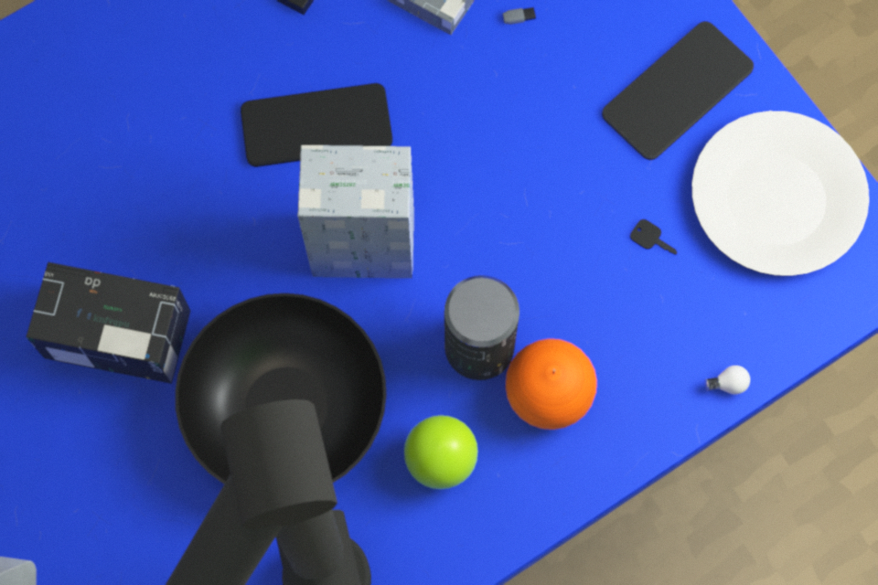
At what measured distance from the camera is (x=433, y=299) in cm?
157.6

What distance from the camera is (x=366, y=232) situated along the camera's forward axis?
4.795 feet

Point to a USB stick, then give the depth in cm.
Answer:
(519, 15), 165.7 cm

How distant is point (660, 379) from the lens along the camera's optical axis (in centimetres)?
155.1

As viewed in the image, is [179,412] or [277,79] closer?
[179,412]

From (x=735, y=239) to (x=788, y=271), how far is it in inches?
2.32

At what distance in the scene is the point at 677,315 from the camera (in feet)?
5.152

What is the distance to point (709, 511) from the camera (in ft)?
7.237

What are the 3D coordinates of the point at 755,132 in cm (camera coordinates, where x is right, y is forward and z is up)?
(30.9, 161.2, 15.6)

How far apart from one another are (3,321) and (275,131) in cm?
31.9

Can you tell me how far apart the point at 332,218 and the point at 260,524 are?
18.23 inches

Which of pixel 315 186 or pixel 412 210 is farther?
pixel 412 210

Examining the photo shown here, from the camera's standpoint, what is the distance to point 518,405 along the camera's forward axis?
149.0cm

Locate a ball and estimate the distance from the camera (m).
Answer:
[441, 452], 1.463 m

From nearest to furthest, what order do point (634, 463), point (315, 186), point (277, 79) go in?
point (315, 186) < point (634, 463) < point (277, 79)

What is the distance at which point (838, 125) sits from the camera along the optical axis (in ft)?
7.797

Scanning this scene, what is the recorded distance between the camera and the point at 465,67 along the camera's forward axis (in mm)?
1651

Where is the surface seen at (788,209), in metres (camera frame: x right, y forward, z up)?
(0.338, 1.598, 0.080)

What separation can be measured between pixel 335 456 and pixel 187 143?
35.3 cm
